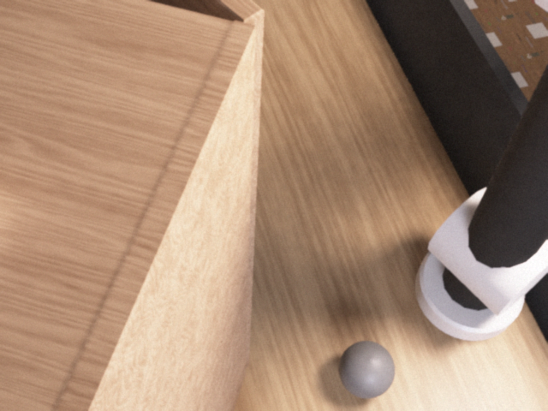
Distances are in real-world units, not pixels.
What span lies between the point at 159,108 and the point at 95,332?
11.1 centimetres

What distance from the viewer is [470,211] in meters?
0.776

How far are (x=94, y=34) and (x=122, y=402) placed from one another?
0.583ft

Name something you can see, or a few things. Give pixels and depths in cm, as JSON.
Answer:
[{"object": "ball", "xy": [366, 369], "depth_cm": 78.0}]

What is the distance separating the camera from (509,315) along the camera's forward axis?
0.855 meters

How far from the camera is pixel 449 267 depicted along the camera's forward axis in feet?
2.662

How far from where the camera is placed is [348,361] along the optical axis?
2.605ft

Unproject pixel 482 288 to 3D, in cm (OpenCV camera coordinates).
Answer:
(23.5, 9.4, 77.4)

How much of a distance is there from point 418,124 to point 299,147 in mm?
191

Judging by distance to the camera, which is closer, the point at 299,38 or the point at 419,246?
the point at 419,246

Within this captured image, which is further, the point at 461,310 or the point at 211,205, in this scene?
the point at 461,310

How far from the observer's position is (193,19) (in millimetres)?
350

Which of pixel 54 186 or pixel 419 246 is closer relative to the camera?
pixel 54 186

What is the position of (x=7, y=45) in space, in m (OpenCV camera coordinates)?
(-0.130, -0.078, 0.334)

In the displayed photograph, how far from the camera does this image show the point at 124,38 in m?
0.341

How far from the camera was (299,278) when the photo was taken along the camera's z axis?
908 mm

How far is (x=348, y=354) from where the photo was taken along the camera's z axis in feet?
2.624

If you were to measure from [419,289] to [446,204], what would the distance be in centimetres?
16.0
